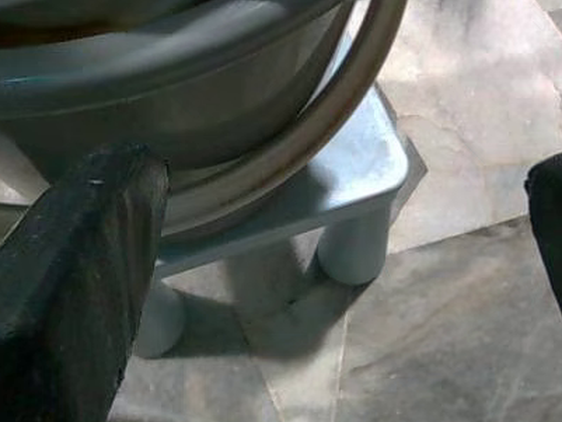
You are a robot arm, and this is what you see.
the surface at 443,325 distance to camera (cm)	68.1
the surface at 362,314 depth (cm)	68.4
the laundry basket near 281,139 depth value (cm)	28.2
which nearer the small pale stool near 342,173 or the surface at 503,178	small pale stool near 342,173
depth of the surface at 414,276 (cm)	70.0
estimated depth of the surface at 515,377 (cm)	66.3
camera depth of the surface at 230,154 (cm)	27.3
the surface at 84,60 distance from lens (cm)	14.4
